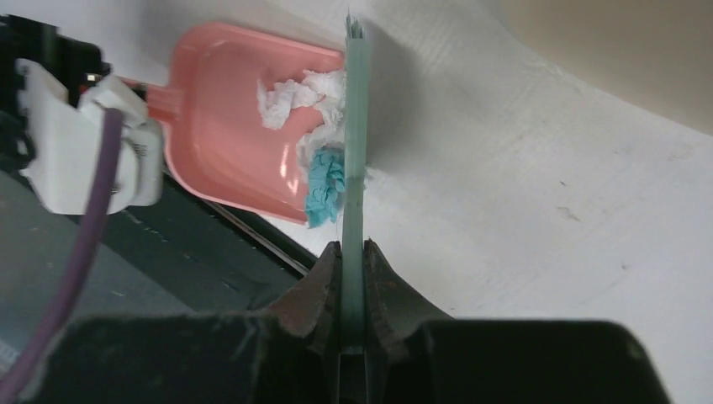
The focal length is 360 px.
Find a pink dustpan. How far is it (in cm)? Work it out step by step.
Pixel: (231, 157)
Edge pixels: (215, 201), (257, 32)
Apparent size = √((257 - 215)² + (201 - 32)²) = 174 px
Real size ≈ 14.7 cm
Distance from the camera = focal length × real size / apparent size = 360 × 14.7 / 174 = 30.4 cm
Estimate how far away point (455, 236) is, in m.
0.30
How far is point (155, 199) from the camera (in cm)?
18.4
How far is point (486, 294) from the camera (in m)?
0.31
